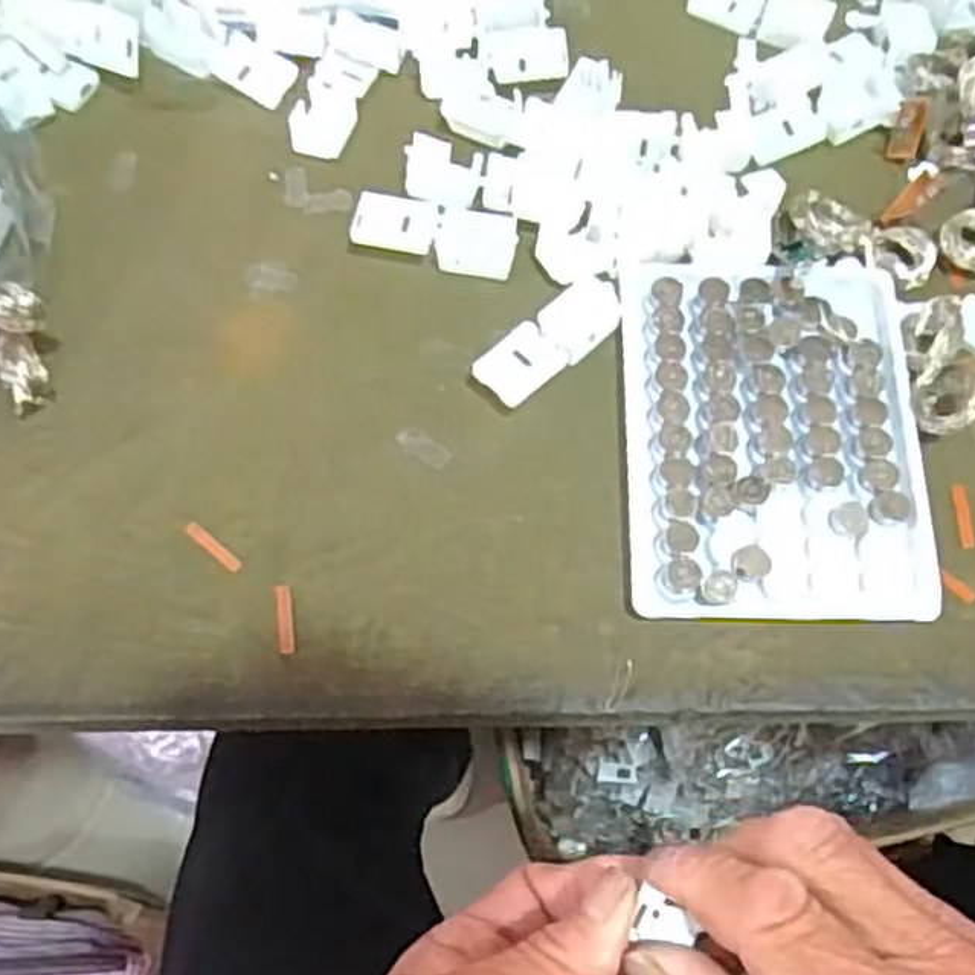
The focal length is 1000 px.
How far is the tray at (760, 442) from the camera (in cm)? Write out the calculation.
Edges: (779, 269), (779, 620)
True size ~ 11.3 cm
Size in the image = 620 - 269 = 351 px
Distance = focal length * true size / size in the image = 1000 * 11.3 / 351 = 32.2 cm
